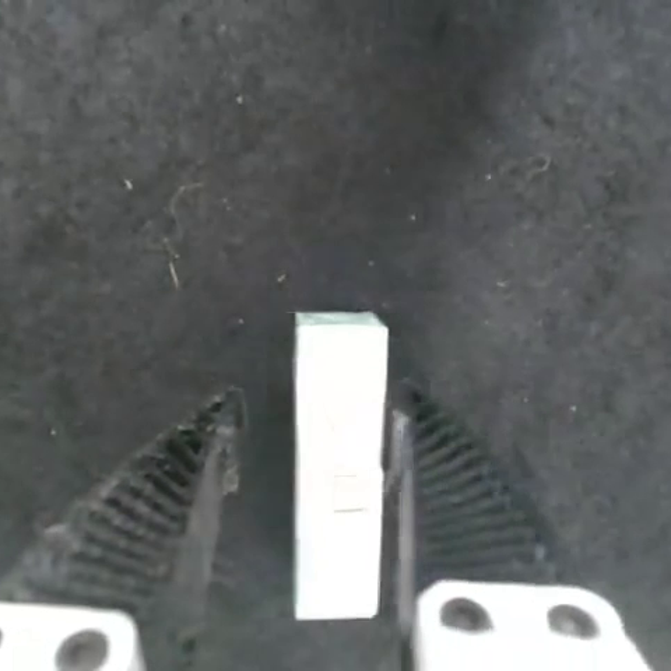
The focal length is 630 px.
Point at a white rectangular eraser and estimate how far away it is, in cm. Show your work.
Location: (341, 345)
Endpoints: (295, 466), (380, 466)
Apparent size = 380 - 295 = 85 px
Real size ≈ 1.6 cm
Distance = focal length · real size / apparent size = 630 · 1.6 / 85 = 11.9 cm
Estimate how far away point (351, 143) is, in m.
0.123
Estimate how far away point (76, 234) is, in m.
0.125
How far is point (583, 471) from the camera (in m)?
0.143
